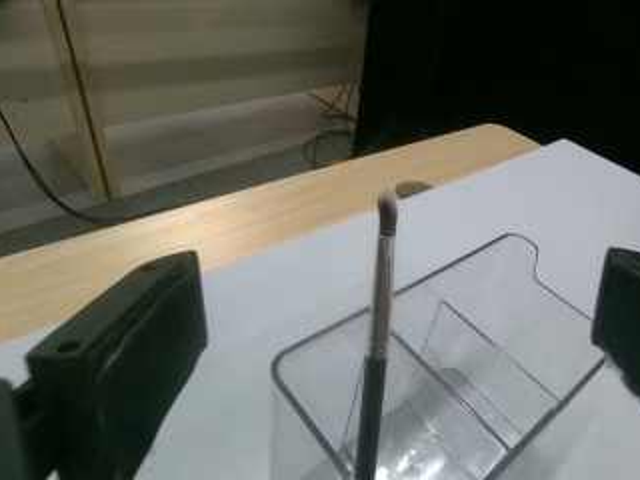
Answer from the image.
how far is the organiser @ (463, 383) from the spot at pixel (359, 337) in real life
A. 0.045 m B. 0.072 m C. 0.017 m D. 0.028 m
B. 0.072 m
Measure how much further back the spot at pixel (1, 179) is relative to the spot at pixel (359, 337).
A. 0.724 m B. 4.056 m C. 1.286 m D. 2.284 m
C. 1.286 m
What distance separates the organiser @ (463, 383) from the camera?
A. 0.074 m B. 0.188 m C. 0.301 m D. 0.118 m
B. 0.188 m
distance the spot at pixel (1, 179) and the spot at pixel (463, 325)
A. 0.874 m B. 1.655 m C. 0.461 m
B. 1.655 m
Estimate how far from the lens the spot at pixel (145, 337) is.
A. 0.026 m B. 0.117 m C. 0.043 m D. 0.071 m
D. 0.071 m
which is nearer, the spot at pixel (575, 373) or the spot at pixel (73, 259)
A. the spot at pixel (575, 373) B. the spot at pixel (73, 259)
A. the spot at pixel (575, 373)
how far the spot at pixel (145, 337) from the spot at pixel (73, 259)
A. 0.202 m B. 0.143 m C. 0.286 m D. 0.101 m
C. 0.286 m
